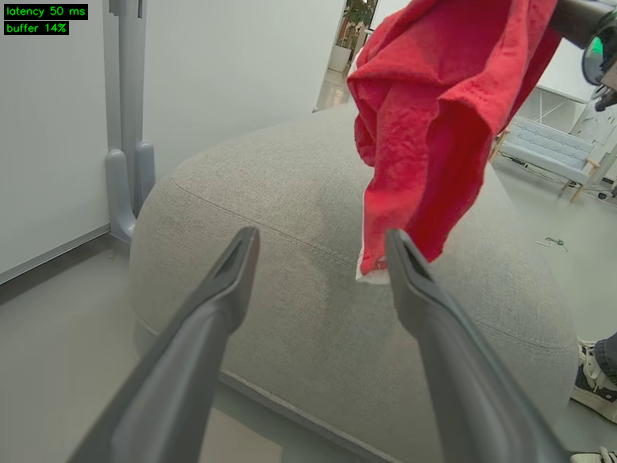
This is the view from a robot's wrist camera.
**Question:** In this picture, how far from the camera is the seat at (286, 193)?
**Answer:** 369 millimeters

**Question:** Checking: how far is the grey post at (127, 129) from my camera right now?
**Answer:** 587 millimeters

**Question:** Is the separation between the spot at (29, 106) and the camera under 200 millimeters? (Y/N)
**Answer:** N

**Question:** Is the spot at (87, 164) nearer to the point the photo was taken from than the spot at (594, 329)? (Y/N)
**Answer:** Y

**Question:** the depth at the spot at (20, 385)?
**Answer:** 428 millimeters

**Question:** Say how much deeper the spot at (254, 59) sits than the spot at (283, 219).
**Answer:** 507 millimeters

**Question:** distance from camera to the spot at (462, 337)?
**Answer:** 67 millimeters

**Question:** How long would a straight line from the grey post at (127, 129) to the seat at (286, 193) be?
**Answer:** 414 millimeters

